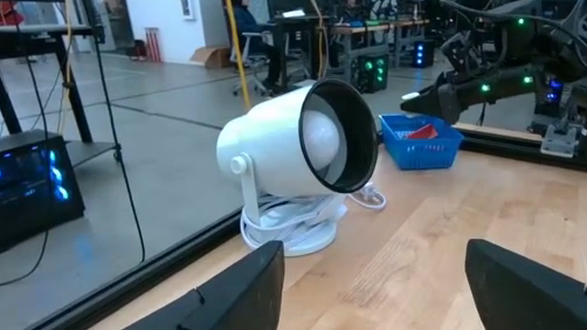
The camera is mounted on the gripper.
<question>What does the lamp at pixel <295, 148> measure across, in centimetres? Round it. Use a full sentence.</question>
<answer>The width of the lamp at pixel <295, 148> is 14 cm.</answer>
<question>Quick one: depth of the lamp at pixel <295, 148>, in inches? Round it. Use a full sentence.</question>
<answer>The camera is separated from the lamp at pixel <295, 148> by 13 in.</answer>
